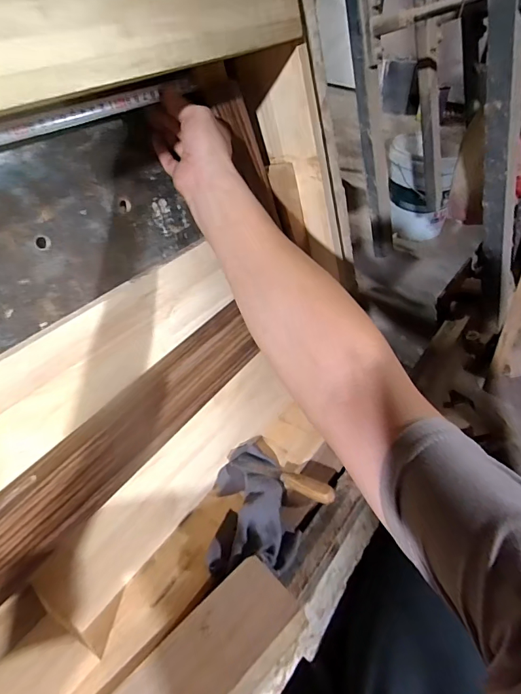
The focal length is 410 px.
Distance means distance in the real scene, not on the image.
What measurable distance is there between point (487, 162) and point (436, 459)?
2.288ft

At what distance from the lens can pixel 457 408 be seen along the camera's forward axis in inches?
45.15

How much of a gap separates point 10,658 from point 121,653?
0.12 metres

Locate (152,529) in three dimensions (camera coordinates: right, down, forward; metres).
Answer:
(-0.147, 0.248, 0.588)

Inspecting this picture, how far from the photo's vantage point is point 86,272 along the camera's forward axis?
441 mm

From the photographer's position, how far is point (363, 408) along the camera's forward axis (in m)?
0.30

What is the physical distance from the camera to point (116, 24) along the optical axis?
288 mm

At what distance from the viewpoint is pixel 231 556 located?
557 mm

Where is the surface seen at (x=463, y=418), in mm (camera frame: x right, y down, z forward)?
(550, 188, 1108)

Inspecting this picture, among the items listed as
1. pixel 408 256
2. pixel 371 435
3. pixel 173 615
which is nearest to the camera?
pixel 371 435

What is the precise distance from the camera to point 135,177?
0.46 m

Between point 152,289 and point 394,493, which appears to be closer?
point 394,493

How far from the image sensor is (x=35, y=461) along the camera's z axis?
0.44 metres

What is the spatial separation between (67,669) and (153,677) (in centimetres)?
10.2

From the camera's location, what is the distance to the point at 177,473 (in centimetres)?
59.5

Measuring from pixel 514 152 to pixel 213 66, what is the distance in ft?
2.03

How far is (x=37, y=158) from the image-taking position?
382 mm

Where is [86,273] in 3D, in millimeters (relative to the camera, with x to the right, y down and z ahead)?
(-190, -83, 442)

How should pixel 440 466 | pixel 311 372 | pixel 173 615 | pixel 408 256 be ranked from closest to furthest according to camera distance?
pixel 440 466, pixel 311 372, pixel 173 615, pixel 408 256

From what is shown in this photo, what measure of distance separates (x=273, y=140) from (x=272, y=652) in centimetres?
61.7

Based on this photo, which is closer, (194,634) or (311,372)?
(311,372)

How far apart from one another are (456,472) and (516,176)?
30.31 inches

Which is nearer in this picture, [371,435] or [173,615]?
[371,435]
